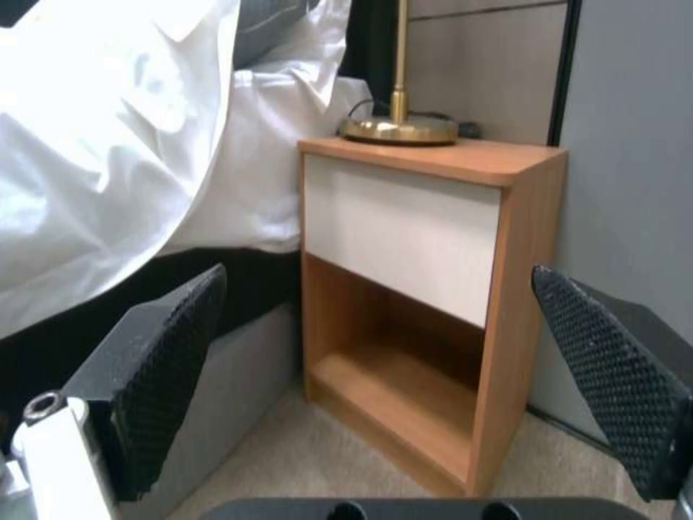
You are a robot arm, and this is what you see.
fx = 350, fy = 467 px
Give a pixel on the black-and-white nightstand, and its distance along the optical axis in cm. Not in the image
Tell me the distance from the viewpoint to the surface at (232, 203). 57.2cm
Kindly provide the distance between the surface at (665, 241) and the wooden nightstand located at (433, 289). 42.6cm
